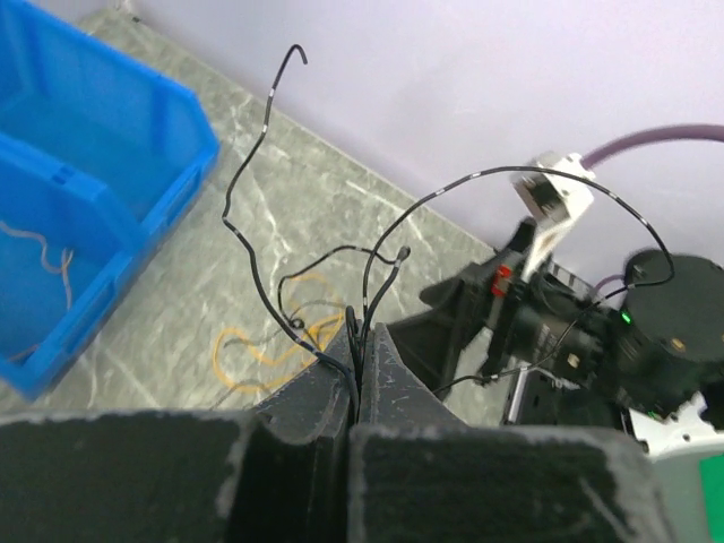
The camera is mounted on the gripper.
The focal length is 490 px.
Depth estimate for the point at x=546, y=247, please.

29.6 centimeters

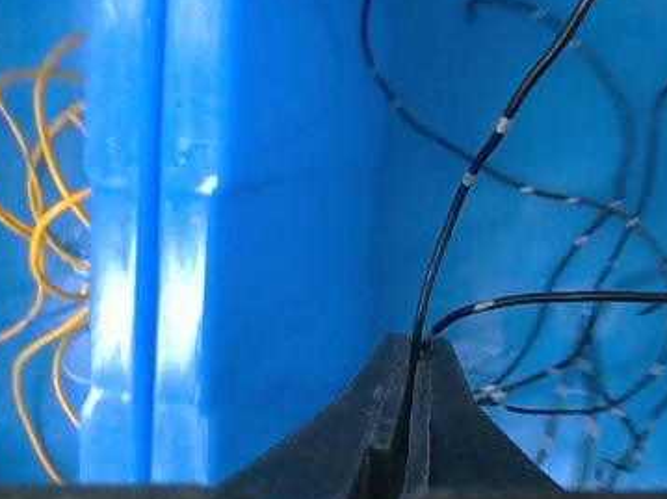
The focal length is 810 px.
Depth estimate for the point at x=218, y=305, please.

13.2 centimeters

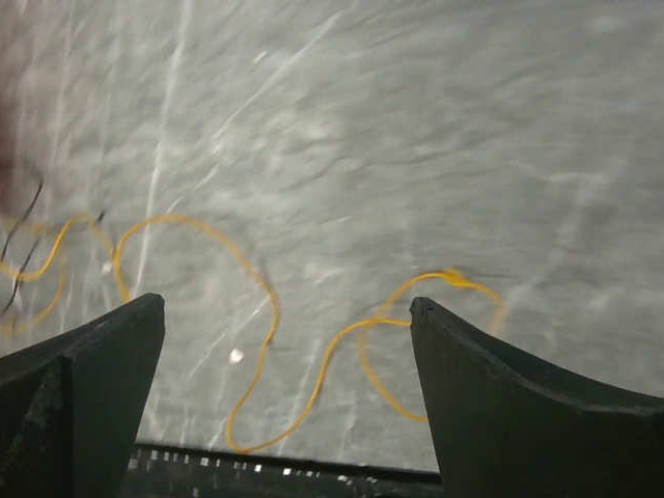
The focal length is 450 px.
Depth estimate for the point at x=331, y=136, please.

24.3 centimeters

